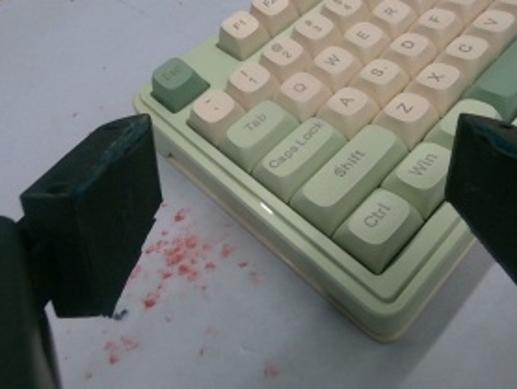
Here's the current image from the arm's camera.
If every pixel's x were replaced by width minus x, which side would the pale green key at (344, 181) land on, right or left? left
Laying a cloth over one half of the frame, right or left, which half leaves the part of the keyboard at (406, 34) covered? right
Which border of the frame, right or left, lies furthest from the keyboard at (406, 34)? left
